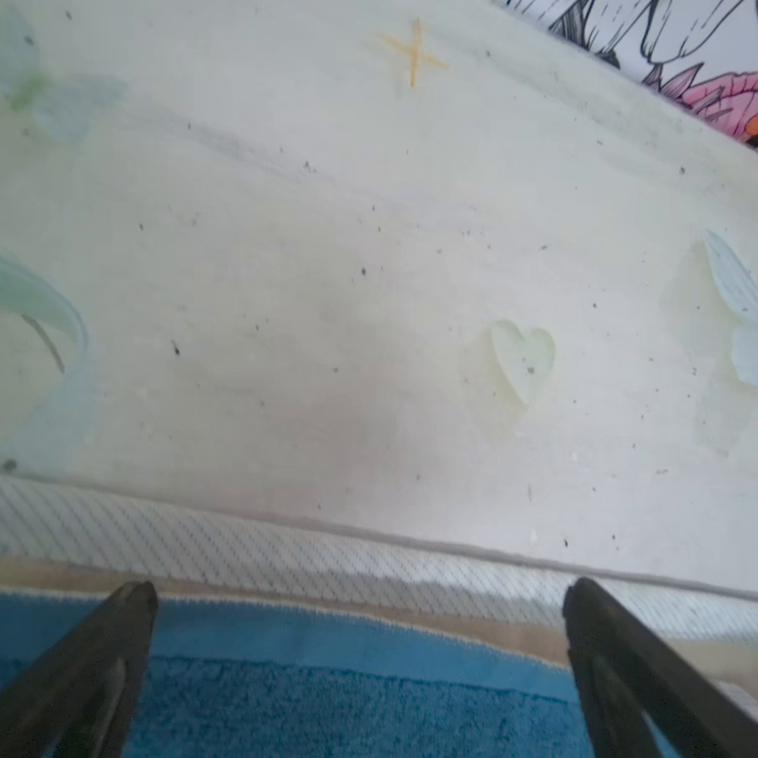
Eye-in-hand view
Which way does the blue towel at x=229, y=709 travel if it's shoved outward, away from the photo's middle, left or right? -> Left
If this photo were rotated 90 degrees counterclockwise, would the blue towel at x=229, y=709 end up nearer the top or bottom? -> Bottom
